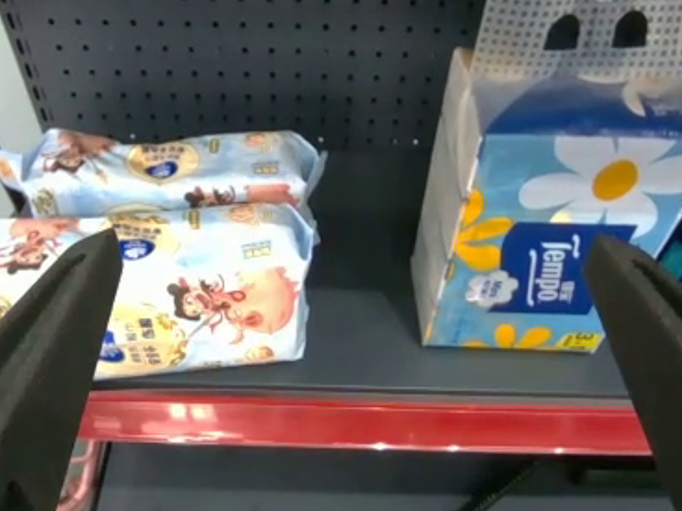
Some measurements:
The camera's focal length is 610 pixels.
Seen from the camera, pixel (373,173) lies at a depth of 63 cm.
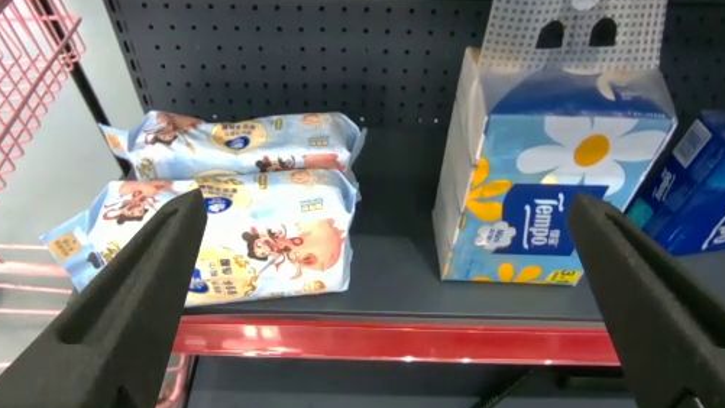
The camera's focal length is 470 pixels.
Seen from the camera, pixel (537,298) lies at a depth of 47 cm.
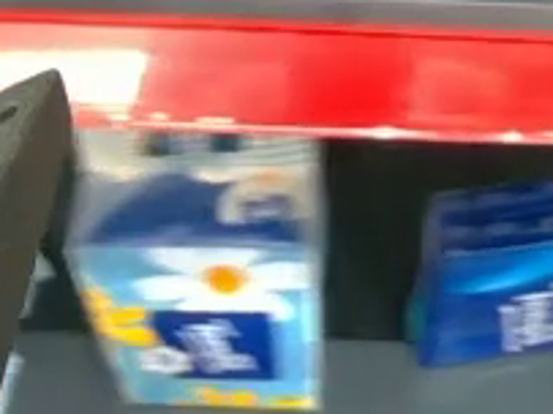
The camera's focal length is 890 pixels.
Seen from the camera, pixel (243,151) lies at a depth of 53 cm.
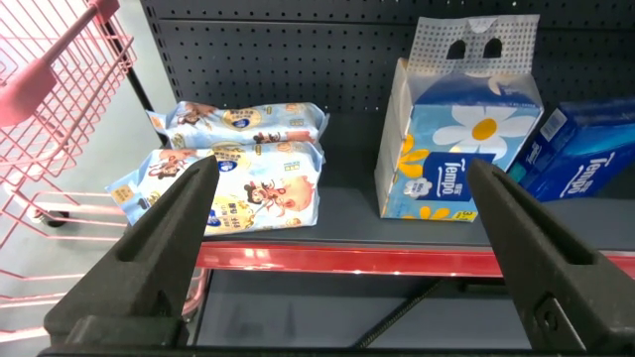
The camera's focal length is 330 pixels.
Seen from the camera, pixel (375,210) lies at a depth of 49 cm.
